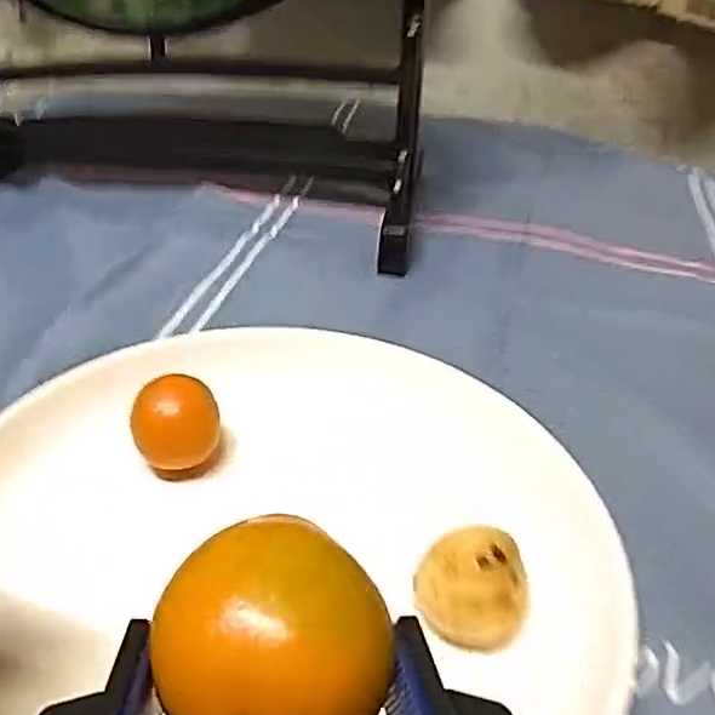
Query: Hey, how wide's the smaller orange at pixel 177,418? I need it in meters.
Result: 0.04 m
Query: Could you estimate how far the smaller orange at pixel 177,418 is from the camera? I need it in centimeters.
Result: 29 cm
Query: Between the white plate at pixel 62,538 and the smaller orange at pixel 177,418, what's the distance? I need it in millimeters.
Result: 65 mm
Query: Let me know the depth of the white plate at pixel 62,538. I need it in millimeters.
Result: 282 mm
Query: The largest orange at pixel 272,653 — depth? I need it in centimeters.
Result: 10 cm
